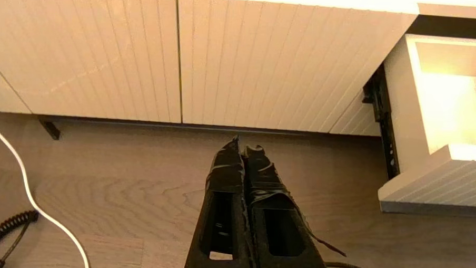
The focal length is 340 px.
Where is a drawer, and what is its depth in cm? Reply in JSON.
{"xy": [451, 170], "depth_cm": 37.0}
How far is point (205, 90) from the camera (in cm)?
59.0
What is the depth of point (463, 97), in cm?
52.8
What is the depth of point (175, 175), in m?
0.807
